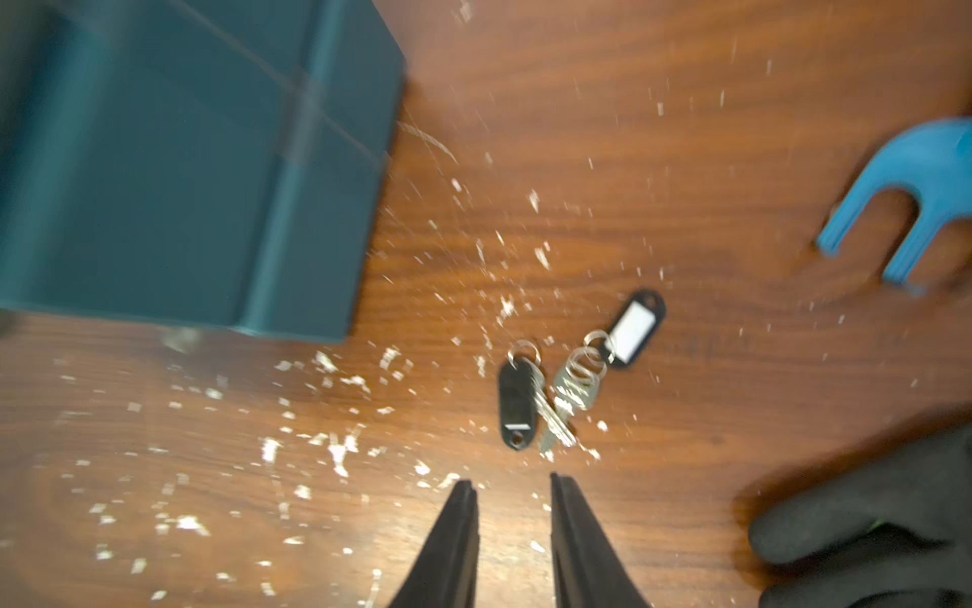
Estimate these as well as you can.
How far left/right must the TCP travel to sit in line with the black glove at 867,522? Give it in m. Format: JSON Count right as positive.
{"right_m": 0.162}
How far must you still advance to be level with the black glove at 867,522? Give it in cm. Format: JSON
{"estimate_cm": 3.5}
